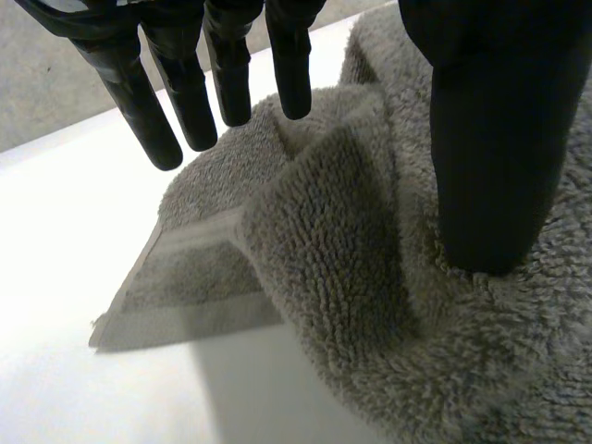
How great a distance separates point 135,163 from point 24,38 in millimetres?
357

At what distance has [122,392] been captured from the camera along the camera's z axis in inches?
10.47

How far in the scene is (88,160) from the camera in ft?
1.780

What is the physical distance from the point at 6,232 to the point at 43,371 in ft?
0.756

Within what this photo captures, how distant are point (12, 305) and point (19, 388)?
9.8 cm

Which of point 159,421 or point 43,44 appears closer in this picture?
point 159,421

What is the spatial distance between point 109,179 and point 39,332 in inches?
8.83

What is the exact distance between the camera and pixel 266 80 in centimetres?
66.1

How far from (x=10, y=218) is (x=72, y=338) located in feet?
0.810

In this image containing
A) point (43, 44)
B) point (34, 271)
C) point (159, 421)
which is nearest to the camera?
point (159, 421)

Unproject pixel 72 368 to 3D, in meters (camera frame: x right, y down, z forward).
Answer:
(-0.182, 0.117, 0.292)

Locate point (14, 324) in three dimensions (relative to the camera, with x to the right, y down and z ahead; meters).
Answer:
(-0.265, 0.093, 0.338)

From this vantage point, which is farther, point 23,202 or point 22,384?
point 23,202

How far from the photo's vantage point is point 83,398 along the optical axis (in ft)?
0.890

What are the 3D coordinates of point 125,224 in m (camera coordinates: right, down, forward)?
(-0.191, -0.001, 0.403)

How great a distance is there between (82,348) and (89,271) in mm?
89

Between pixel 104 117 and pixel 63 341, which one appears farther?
pixel 104 117

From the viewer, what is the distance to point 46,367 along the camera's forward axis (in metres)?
0.299

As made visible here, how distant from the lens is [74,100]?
27.10 inches

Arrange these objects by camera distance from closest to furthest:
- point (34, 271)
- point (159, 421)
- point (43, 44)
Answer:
point (159, 421) < point (34, 271) < point (43, 44)

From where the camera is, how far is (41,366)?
0.984 feet

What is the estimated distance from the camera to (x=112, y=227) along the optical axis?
1.330 ft

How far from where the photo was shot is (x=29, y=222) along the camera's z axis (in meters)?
0.445
